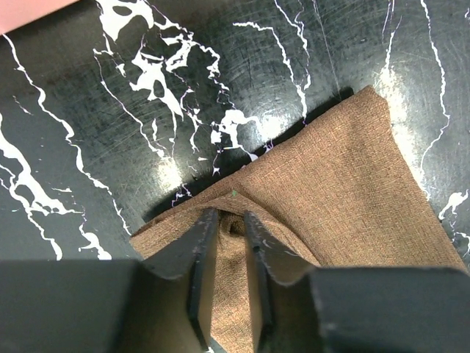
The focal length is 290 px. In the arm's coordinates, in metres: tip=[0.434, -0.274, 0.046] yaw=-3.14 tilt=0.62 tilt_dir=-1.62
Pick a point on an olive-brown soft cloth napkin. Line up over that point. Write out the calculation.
Olive-brown soft cloth napkin: at (335, 193)
Going straight down, the gripper lands at: (232, 213)
Error right in the picture: about 0.060 m
Error up in the picture: about 0.008 m
Picture right, in the arm's axes = (cos(yaw), sin(yaw)) = (cos(-3.14), sin(-3.14)) = (-1.000, -0.002)
Picture up, in the arm's axes = (-sin(yaw), cos(yaw)) = (0.002, -1.000)
Move = error right * picture right + error up * picture up = 0.060 * (-1.000, -0.002) + 0.008 * (0.002, -1.000) = (-0.060, -0.008) m
Goal = tip + move = (0.434, -0.274) + (-0.060, -0.008) = (0.374, -0.282) m
Distance to move = sqrt((-0.060)^2 + (-0.008)^2) = 0.061 m
Lined up before the move (within 0.02 m)? 0.061 >= 0.02, so no
